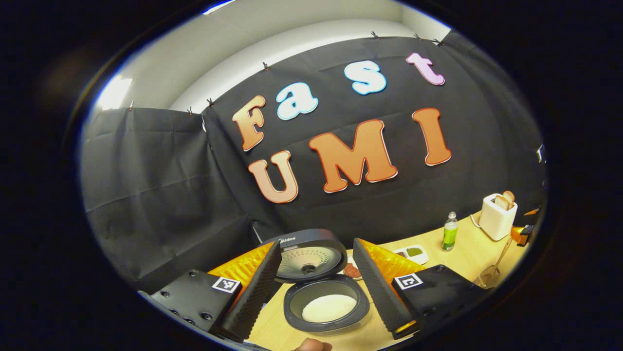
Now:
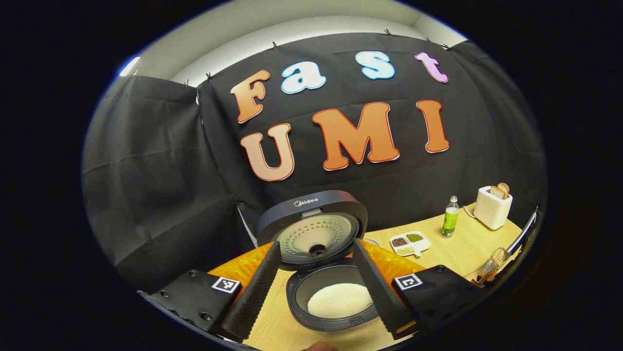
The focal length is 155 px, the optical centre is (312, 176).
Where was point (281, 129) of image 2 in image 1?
[282, 156]
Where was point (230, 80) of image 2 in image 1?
[230, 106]
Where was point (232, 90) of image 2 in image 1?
[234, 118]
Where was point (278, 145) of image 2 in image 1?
[281, 171]
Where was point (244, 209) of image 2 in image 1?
[258, 227]
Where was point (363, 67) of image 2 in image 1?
[353, 82]
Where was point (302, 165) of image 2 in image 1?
[305, 188]
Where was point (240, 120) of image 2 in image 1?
[245, 148]
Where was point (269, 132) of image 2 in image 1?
[272, 159]
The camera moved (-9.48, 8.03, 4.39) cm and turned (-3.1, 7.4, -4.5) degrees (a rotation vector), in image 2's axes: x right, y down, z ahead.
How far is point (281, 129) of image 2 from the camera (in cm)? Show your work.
In image 1: (282, 156)
Lens distortion: too large to triangulate
Depth by eye ~ 75.0 cm
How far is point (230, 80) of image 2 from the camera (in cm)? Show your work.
In image 1: (230, 106)
Lens distortion: too large to triangulate
Depth by eye ~ 75.5 cm
